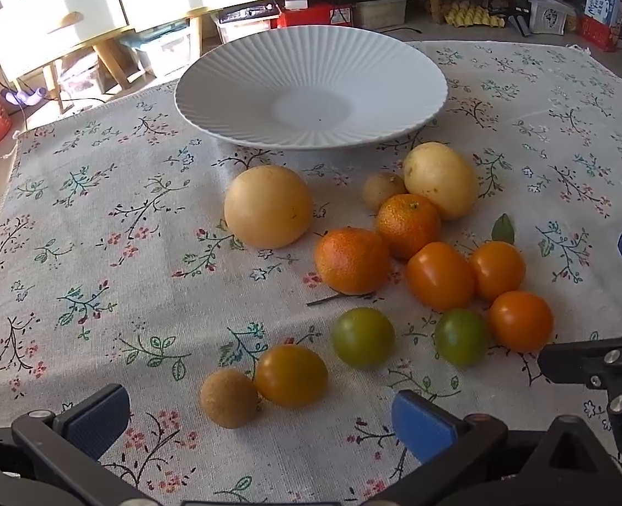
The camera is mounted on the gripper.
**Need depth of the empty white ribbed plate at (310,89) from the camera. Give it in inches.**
14 inches.

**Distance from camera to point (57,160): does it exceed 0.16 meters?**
Yes.

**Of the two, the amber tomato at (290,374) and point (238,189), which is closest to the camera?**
The amber tomato at (290,374).

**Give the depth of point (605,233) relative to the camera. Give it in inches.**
9 inches.

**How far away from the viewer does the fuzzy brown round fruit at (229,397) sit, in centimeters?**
16 centimeters.

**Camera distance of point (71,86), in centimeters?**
101 centimeters.

